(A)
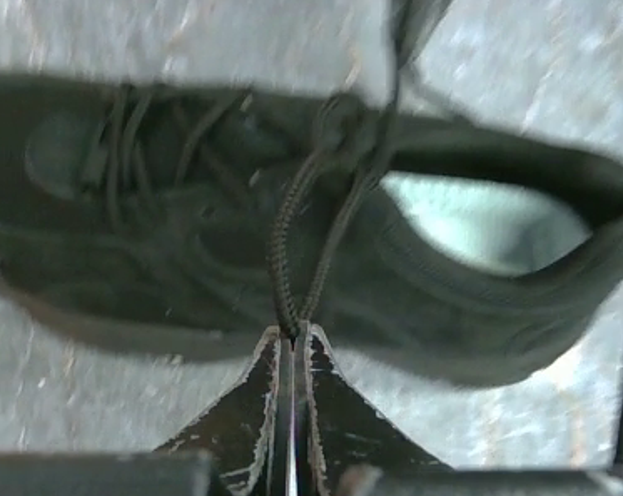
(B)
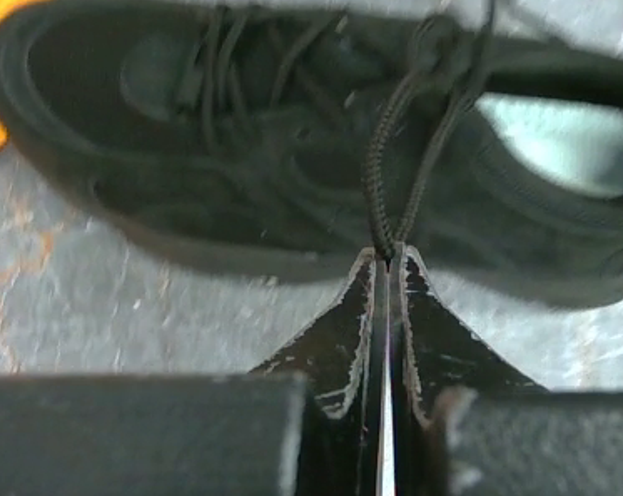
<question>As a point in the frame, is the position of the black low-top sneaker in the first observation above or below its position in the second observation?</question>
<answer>below</answer>
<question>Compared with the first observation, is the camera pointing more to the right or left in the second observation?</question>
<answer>left</answer>
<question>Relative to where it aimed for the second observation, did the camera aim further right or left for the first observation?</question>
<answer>right</answer>
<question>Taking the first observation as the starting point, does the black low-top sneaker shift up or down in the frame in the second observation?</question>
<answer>up</answer>
